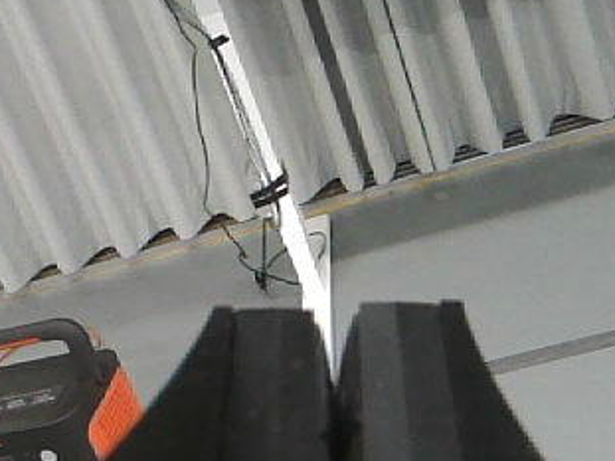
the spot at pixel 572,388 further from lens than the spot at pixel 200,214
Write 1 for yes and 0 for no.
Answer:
0
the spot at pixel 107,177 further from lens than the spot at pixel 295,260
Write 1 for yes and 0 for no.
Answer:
1
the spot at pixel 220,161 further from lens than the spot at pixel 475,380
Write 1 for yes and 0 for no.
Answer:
1
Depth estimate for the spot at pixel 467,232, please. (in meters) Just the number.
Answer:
2.13
